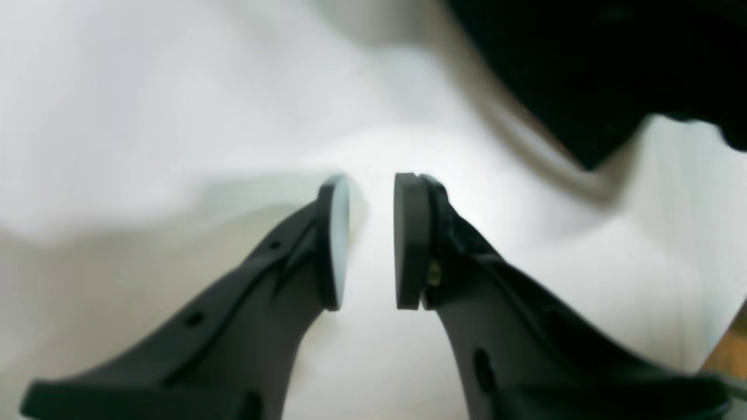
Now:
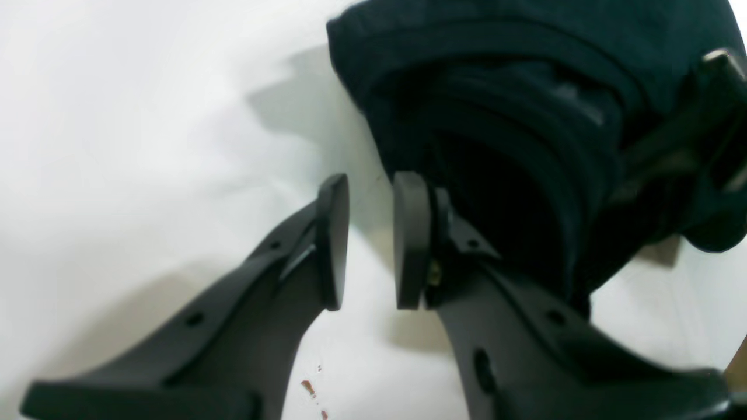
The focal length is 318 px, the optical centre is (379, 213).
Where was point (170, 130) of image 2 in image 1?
out of view
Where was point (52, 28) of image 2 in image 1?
out of view
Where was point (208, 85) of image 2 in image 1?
out of view
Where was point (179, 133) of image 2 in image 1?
out of view
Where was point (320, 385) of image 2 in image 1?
hidden
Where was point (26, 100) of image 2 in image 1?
out of view
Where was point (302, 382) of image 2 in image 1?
hidden
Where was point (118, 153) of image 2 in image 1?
out of view
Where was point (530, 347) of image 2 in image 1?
on the gripper
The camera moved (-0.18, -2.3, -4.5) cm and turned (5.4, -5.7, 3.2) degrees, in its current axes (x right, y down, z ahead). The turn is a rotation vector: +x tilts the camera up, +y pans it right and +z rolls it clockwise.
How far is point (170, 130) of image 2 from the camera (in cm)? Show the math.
In image 1: out of view, so can't triangulate
Estimated depth ≈ 16.5 cm
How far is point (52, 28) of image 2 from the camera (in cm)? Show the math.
In image 1: out of view, so can't triangulate
Estimated depth ≈ 15.9 cm
